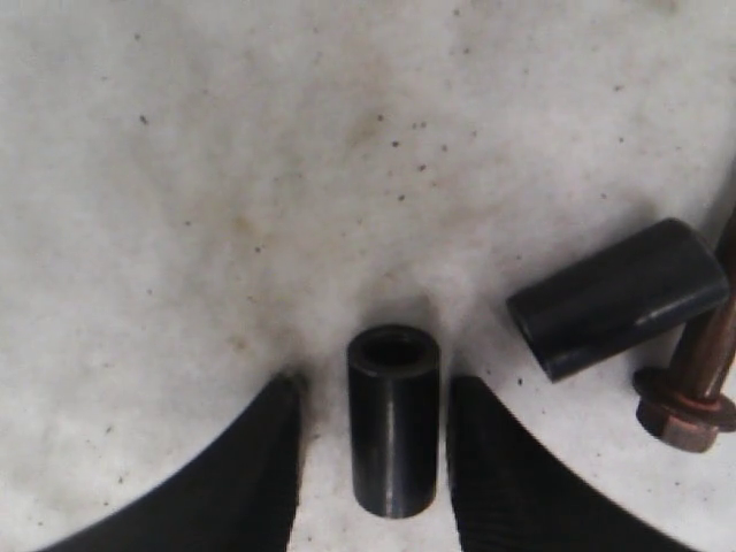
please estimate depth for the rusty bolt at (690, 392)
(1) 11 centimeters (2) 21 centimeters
1
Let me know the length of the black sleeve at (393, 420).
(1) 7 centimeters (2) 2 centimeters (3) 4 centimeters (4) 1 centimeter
3
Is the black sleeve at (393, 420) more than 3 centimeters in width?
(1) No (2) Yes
1
